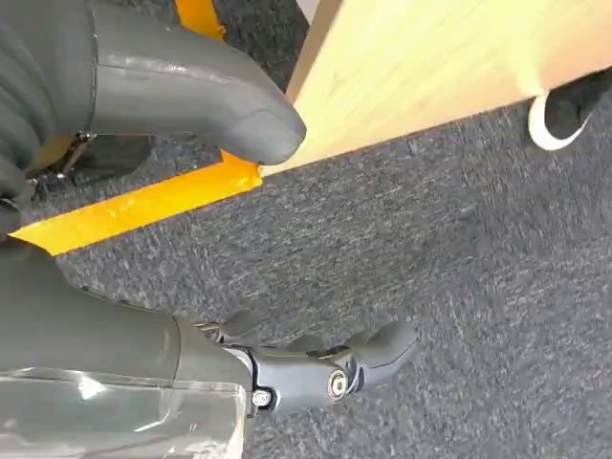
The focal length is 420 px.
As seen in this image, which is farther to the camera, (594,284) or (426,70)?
(594,284)

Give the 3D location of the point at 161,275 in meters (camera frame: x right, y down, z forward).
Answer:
(-0.245, 0.079, 0.700)

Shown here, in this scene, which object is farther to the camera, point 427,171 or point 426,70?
point 427,171

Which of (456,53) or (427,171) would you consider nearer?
(456,53)

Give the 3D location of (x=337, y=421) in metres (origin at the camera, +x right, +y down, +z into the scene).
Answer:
(0.057, 0.350, 0.748)

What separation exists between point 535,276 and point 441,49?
0.676 meters

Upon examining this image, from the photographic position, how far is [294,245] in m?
0.736

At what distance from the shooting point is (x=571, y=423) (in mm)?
824

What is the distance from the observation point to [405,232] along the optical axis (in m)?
0.766

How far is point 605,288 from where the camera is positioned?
834 millimetres

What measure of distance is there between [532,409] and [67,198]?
943mm

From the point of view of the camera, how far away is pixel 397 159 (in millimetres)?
764

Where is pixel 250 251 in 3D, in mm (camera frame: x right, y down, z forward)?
(-97, 38, 724)

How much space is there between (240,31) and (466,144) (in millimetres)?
460

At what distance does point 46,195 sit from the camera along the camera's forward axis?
66.8 centimetres

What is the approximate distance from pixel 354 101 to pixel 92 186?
0.511 m

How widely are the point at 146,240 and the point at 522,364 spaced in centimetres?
74.5

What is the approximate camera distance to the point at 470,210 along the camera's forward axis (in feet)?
2.576

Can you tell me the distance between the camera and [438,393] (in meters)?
0.778

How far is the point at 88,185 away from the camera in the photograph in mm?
680

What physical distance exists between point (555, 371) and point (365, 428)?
0.402 metres
